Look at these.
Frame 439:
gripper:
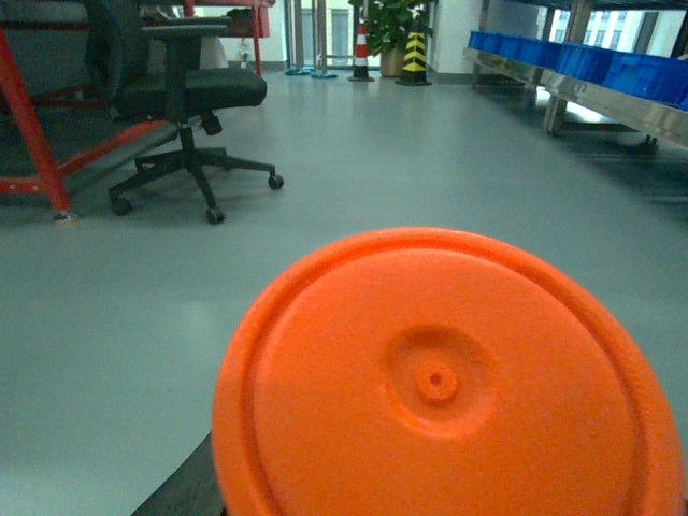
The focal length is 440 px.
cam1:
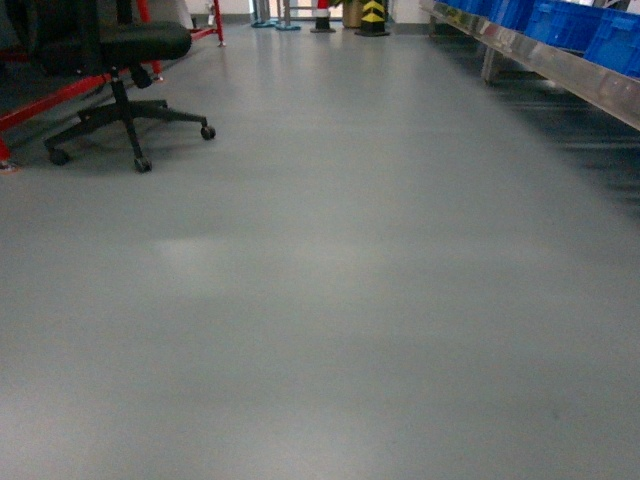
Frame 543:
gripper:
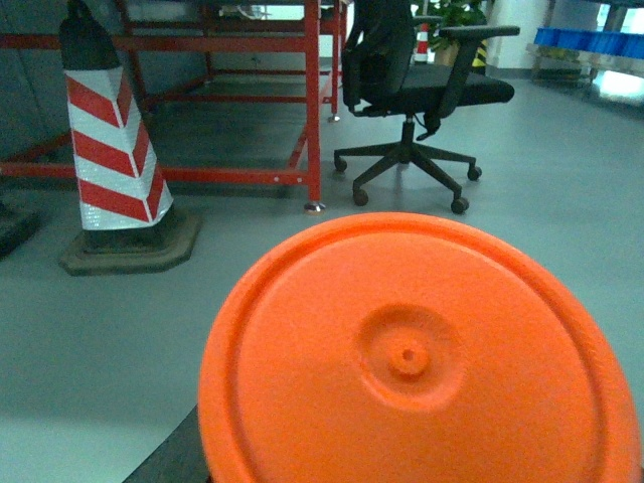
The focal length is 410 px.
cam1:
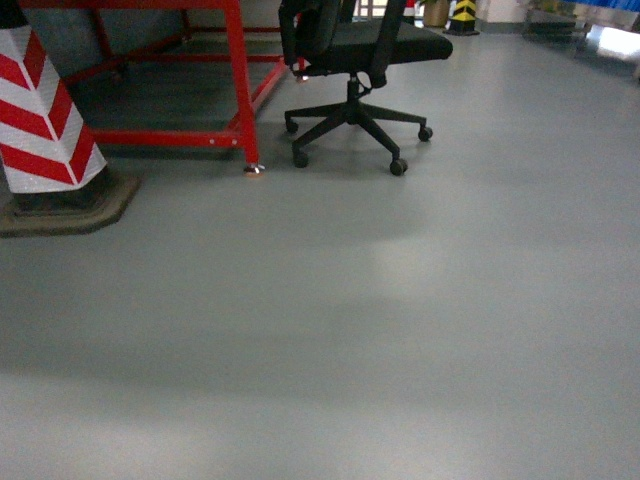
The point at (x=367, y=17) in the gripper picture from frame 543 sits 139.9 centimeters from the camera.
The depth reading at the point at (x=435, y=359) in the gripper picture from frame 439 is 7.5 centimeters.
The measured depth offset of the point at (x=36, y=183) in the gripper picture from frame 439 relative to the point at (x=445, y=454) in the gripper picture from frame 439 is 137.9 centimeters.
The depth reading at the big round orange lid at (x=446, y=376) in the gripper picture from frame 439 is 7.4 centimeters.
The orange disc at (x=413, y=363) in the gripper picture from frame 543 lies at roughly 7.0 centimeters from the camera.
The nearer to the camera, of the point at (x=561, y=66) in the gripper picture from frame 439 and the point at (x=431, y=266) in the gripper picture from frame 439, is the point at (x=431, y=266) in the gripper picture from frame 439.
